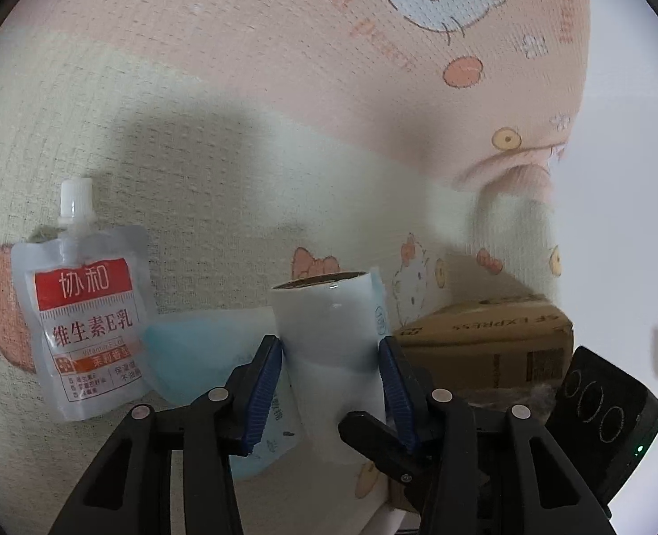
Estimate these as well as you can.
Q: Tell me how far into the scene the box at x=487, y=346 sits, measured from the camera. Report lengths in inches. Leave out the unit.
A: 8.4
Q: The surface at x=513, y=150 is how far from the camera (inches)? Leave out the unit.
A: 16.2
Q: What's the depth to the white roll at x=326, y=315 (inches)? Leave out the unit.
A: 4.2
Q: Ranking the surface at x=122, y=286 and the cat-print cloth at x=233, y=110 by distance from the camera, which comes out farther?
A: cat-print cloth at x=233, y=110
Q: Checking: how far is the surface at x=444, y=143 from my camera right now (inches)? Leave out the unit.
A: 15.3
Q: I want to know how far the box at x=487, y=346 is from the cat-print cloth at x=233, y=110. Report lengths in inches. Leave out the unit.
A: 11.3
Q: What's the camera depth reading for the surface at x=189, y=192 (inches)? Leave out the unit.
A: 5.4
